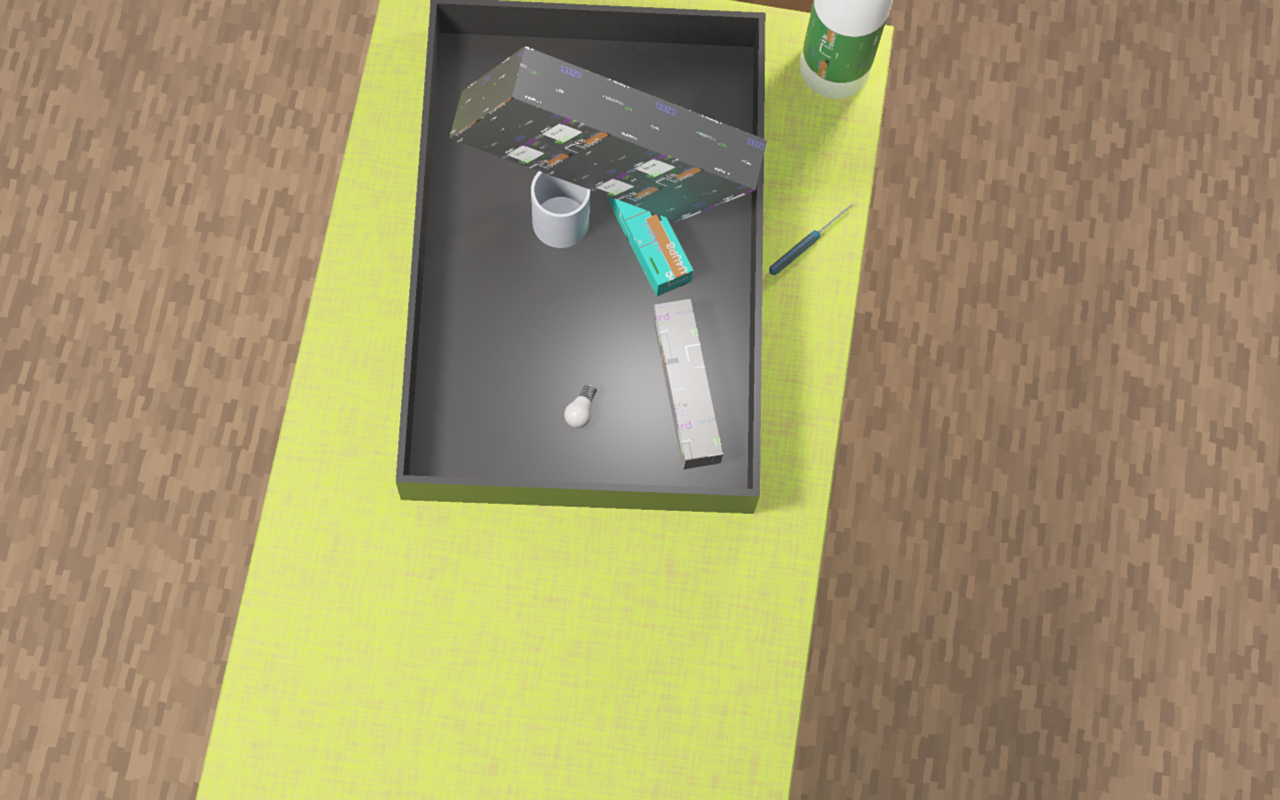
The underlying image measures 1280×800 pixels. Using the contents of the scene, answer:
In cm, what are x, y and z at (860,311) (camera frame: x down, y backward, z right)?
(-13.5, -304.6, 33.7)

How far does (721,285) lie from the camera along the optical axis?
2.347 metres

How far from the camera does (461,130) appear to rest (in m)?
2.178

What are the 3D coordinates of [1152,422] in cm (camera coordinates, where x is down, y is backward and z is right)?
(3.4, -300.6, 77.2)

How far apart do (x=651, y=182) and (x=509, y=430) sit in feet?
1.081

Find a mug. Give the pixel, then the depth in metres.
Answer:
(559, 211), 2.366 metres

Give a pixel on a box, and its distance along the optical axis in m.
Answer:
[687, 384], 2.266 m

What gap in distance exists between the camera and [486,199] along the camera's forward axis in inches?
93.37

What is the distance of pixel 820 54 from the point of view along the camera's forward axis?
7.715 feet

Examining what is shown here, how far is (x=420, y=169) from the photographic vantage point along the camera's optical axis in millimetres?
2302

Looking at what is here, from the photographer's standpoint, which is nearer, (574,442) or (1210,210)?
(574,442)

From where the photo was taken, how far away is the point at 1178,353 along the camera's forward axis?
119.81 inches

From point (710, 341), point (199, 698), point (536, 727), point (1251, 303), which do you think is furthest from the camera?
point (1251, 303)

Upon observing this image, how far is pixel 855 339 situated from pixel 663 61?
2.423ft

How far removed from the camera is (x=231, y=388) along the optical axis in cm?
297.2

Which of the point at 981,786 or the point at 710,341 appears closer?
the point at 710,341

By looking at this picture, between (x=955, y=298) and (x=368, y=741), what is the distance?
50.99 inches

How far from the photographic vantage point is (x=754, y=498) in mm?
2202

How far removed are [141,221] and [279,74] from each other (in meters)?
0.321
